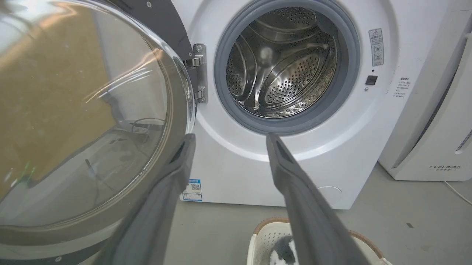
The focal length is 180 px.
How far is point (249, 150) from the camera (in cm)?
53.2
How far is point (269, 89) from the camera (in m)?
0.819
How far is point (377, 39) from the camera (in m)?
0.371
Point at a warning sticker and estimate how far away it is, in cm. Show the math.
Location: (376, 32)
Endpoints: (375, 29), (378, 65)
Size in pixels = √((378 - 375)² + (65 - 29)²) = 36 px
Actual size ≈ 8.0 cm
Distance = focal length × actual size / size in pixels = 180 × 8.0 / 36 = 40.0 cm
